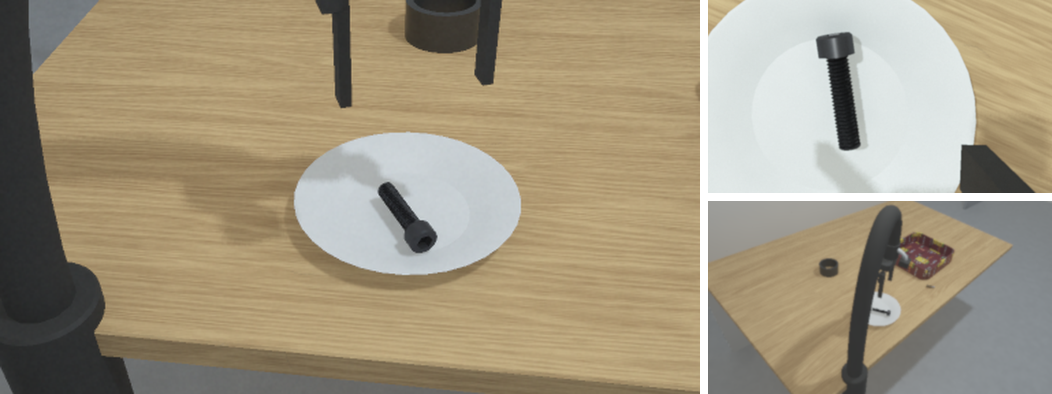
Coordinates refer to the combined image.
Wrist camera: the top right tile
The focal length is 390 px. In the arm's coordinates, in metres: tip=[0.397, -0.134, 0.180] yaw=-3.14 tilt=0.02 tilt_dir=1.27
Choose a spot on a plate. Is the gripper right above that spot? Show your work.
Plate: at (785, 96)
Where the gripper would land: (832, 92)
Gap right in the image: about -0.035 m
Gap up in the image: about -0.008 m
Image right, in the arm's axes = (cos(yaw), sin(yaw)) = (cos(-3.14), sin(-3.14)) = (-1.000, -0.002)
Image up, in the arm's axes = (-sin(yaw), cos(yaw)) = (0.002, -1.000)
Move = gap right * image right + gap up * image up = -0.035 * (-1.000, -0.002) + (-0.008) * (0.002, -1.000) = (0.035, 0.008) m
New position = tip + move = (0.397, -0.134) + (0.035, 0.008) = (0.432, -0.126) m
Length of the move = sqrt(0.035^2 + 0.008^2) = 0.036 m
Lined up (within 0.02 m)? 0.036 >= 0.02, so no
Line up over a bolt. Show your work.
Bolt: at (840, 86)
Where the gripper would land: (832, 92)
Gap right in the image: about 0.005 m
Gap up in the image: about 0.005 m
Image right, in the arm's axes = (cos(yaw), sin(yaw)) = (cos(-3.14), sin(-3.14)) = (-1.000, -0.002)
Image up, in the arm's axes = (-sin(yaw), cos(yaw)) = (0.002, -1.000)
Move = gap right * image right + gap up * image up = 0.005 * (-1.000, -0.002) + 0.005 * (0.002, -1.000) = (-0.005, -0.005) m
New position = tip + move = (0.397, -0.134) + (-0.005, -0.005) = (0.392, -0.139) m
Length of the move = sqrt((-0.005)^2 + (-0.005)^2) = 0.007 m
Lined up to begin with (within 0.02 m)? 0.007 < 0.02, so yes
